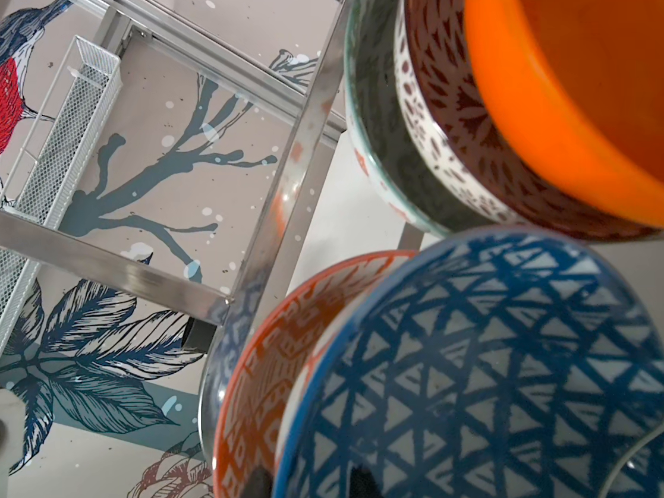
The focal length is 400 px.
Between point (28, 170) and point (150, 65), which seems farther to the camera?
point (150, 65)

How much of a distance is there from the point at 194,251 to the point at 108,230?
12.4 centimetres

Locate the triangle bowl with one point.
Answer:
(482, 431)

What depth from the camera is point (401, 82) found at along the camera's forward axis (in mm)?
118

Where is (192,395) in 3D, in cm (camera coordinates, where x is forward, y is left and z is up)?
(60.2, 21.6, -21.3)

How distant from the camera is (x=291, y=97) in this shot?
0.65m

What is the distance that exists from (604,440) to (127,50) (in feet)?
2.23

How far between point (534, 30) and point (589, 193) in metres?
0.04

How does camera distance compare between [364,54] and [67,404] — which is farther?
[67,404]

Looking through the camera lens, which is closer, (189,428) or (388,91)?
(388,91)

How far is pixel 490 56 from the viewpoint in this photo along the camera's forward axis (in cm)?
9.3

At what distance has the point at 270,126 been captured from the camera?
0.66 metres

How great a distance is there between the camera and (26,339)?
20.45 inches

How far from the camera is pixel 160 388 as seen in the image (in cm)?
58.4

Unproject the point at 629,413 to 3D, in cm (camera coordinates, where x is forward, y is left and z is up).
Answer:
(11.7, -8.4, -4.4)

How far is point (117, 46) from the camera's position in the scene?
1.782 ft

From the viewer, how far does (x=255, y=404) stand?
4.69 inches

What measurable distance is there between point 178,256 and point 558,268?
57.7 cm
